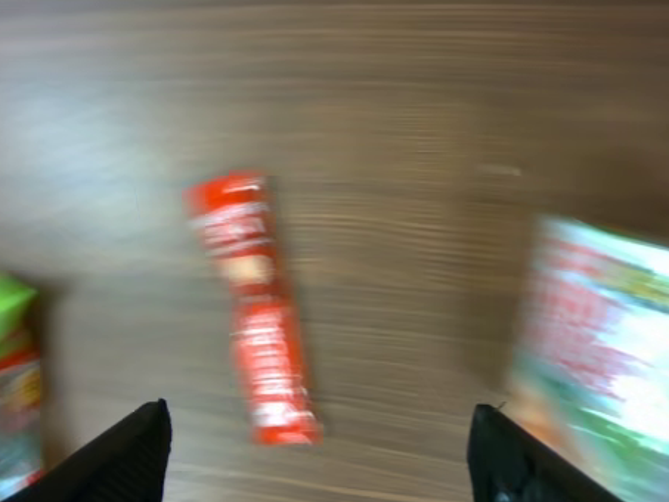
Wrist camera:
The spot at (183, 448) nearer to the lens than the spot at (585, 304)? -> no
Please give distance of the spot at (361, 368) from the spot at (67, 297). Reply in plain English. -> Best guess: 18.7 centimetres.
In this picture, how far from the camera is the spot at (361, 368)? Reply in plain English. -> I'd say 26.8 centimetres.
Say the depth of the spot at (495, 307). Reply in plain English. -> Around 25.5 centimetres.
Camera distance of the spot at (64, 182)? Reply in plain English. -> It's about 28.7 centimetres away.
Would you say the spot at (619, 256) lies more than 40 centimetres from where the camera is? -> no
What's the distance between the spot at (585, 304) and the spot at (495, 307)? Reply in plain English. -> Roughly 4.4 centimetres in a straight line.
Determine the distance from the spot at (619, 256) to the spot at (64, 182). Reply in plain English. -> I'd say 31.3 centimetres.
